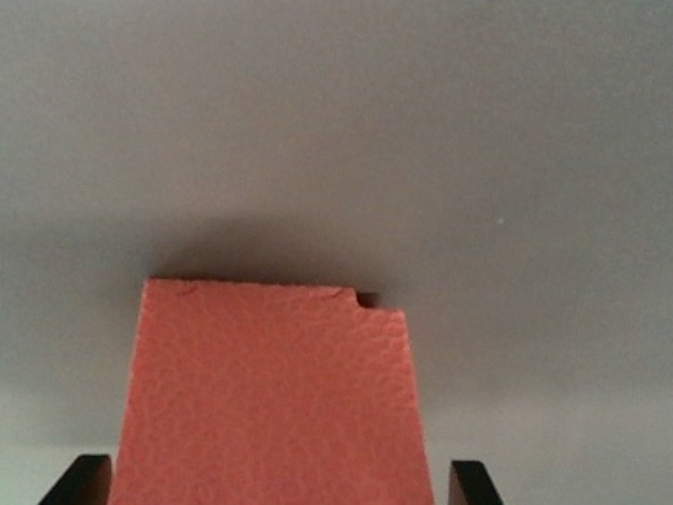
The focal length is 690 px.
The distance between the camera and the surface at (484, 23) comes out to 11.3 cm.
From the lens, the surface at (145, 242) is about 14.5 cm away.
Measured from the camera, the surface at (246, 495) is 12.4 cm away.
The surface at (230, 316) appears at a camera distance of 15.0 cm.
